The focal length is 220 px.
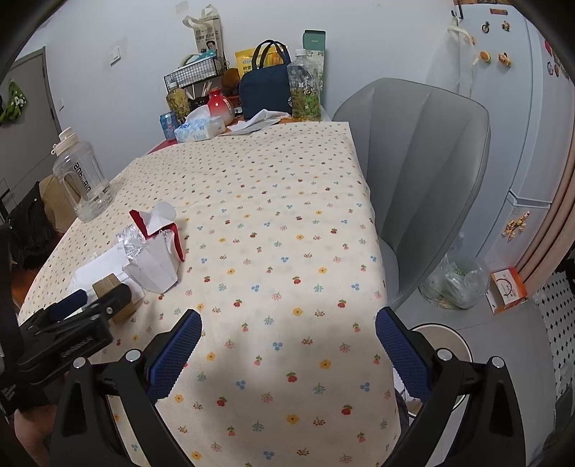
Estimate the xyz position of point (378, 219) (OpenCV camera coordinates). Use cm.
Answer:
(27.9, -8.3, 63.1)

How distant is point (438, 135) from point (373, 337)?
474 millimetres

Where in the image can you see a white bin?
(442, 345)

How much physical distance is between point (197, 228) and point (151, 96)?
44.09 inches

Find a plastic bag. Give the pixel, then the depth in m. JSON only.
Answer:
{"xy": [456, 283], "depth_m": 0.742}

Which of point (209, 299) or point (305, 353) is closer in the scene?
point (305, 353)

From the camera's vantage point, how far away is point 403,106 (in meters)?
0.440

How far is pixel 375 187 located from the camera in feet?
1.955

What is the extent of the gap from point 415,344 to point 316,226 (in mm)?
188

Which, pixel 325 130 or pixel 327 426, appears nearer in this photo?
pixel 327 426

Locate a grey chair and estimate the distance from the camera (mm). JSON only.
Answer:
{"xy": [424, 172], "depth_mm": 429}

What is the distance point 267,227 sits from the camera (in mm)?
256

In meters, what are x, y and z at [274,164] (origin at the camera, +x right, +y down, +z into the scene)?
(-0.023, -0.146, 0.376)

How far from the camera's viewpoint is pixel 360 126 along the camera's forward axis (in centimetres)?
53.9

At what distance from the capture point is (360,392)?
0.125 meters

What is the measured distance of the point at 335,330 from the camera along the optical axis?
0.163 metres

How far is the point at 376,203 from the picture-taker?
616mm

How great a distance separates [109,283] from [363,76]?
3.688ft

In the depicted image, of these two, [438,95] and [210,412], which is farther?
[438,95]

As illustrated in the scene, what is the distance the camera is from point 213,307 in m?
0.189
